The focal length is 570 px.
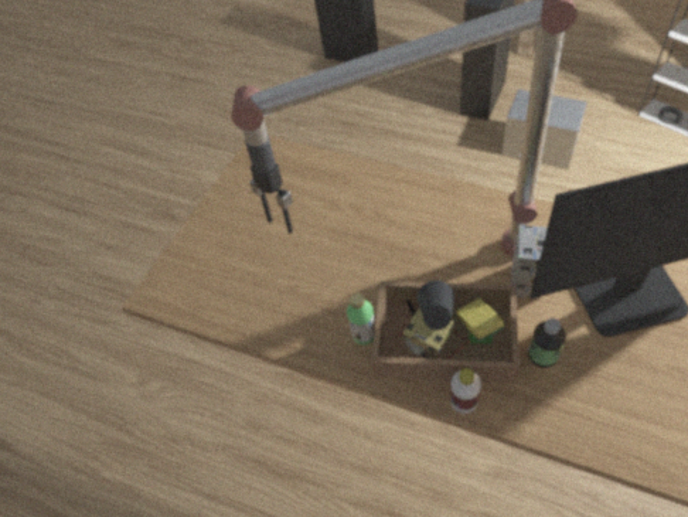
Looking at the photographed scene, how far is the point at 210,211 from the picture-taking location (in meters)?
1.590

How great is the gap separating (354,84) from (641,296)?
2.628 feet

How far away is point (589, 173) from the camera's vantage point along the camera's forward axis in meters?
2.663

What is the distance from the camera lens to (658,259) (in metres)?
1.149

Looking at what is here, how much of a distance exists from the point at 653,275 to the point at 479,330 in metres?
0.474

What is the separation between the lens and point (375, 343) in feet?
3.932

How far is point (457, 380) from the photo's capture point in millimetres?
1097

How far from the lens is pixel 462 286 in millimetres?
1252

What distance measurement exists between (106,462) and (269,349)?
1207mm

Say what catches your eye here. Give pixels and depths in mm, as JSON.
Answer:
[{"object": "cup", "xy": [436, 303], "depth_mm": 1151}, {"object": "box", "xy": [527, 258], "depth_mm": 1182}, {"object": "bottle", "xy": [547, 343], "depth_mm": 1118}]

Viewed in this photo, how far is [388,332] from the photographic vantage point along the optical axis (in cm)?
129.2

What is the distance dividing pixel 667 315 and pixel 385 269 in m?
0.647

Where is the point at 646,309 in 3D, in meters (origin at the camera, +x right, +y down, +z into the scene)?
(0.675, 0.113, 1.227)

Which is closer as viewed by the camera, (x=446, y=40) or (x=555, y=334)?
(x=446, y=40)

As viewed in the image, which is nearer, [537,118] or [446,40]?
[446,40]

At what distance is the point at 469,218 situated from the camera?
1.459 metres

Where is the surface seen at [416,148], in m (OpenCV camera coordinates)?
(0.375, -0.559, 2.910)
